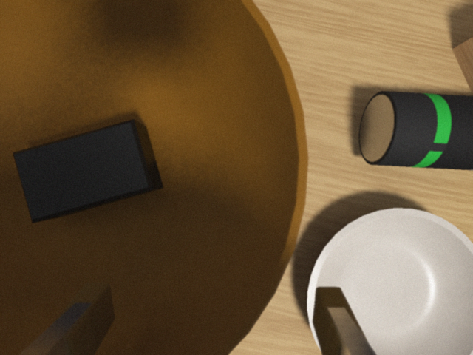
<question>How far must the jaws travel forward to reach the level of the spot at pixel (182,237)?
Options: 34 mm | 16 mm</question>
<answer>34 mm</answer>
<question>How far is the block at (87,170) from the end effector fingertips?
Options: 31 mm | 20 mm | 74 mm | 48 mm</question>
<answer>74 mm</answer>
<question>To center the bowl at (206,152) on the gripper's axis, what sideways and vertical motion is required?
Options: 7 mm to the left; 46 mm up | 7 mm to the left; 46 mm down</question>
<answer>7 mm to the left; 46 mm up</answer>
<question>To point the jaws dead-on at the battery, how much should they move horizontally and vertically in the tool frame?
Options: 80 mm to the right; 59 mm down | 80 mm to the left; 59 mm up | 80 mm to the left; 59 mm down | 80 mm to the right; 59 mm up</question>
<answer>80 mm to the right; 59 mm up</answer>
